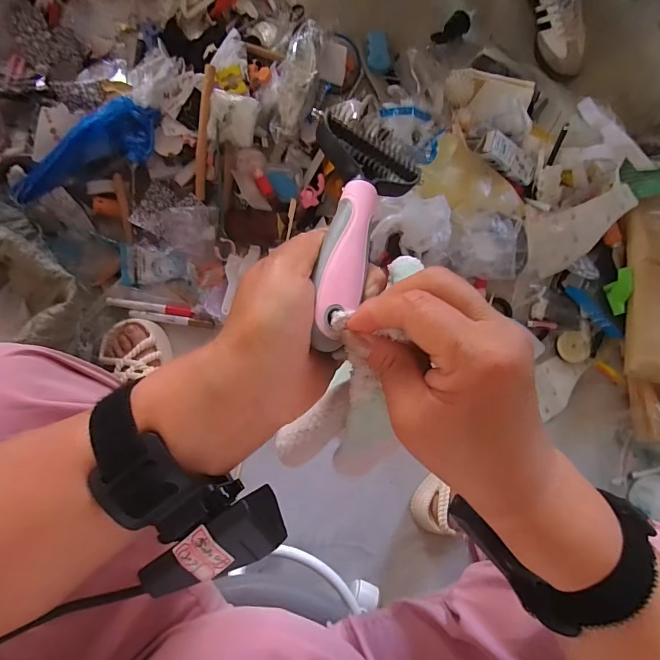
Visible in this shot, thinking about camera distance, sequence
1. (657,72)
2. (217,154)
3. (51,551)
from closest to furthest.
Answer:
(51,551), (217,154), (657,72)

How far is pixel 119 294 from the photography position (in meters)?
0.676

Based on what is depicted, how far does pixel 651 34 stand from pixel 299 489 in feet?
3.752

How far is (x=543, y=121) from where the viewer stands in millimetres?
746

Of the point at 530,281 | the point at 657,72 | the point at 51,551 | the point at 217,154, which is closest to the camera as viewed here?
the point at 51,551

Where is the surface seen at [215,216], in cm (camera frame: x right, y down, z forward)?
(-19.2, -19.1, 68.1)

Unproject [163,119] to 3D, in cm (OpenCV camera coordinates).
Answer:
(-26.1, -32.9, 63.7)

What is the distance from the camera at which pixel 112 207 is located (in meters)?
0.674

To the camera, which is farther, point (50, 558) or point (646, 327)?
point (646, 327)

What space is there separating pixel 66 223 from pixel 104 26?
41.9cm

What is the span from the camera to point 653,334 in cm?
68.3

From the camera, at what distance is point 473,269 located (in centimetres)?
68.7

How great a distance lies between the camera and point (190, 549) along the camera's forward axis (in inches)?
7.70

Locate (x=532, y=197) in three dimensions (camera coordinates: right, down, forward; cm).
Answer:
(35.9, -23.4, 72.1)

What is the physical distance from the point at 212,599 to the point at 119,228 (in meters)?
0.590

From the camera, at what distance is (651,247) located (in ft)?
2.347

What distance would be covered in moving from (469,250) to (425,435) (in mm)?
562

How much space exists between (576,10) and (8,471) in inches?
42.00

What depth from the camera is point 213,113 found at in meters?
0.617

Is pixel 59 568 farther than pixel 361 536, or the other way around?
pixel 361 536

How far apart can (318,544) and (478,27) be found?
1.043m

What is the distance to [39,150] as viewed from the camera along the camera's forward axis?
63.6 cm

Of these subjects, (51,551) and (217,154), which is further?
(217,154)
